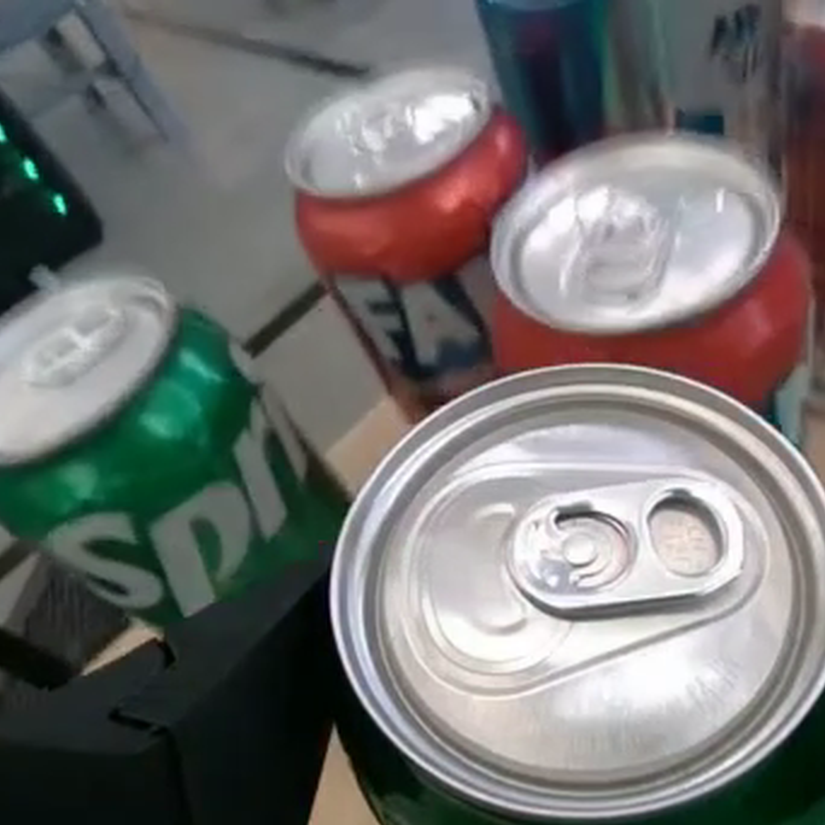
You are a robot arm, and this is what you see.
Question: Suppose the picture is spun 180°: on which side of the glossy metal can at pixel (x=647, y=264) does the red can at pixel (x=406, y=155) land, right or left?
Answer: right

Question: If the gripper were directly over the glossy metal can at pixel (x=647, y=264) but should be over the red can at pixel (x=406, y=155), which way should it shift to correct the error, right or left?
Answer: left

